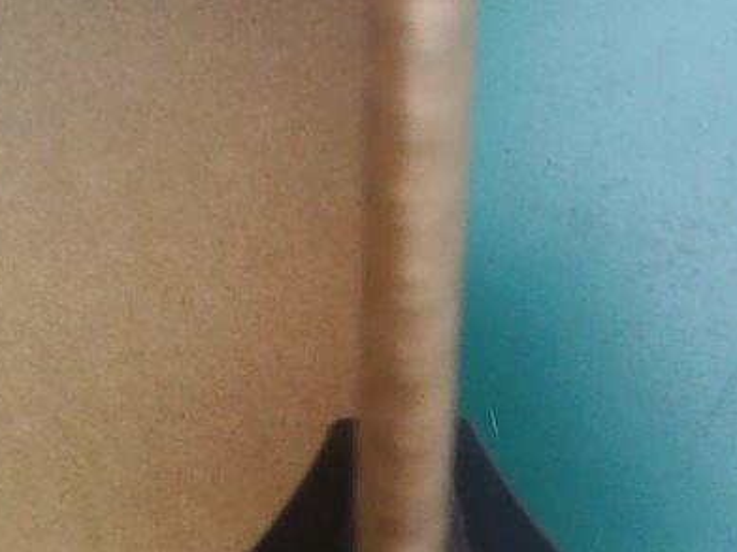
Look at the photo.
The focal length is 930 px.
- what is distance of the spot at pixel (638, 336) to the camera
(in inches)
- 12.2in
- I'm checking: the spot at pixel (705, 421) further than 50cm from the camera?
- no
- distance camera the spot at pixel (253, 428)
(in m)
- 0.176m
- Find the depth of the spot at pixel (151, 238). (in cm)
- 17.1cm
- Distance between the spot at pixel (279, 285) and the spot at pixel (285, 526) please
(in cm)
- 8.0cm
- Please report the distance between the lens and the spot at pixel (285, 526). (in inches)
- 3.6in
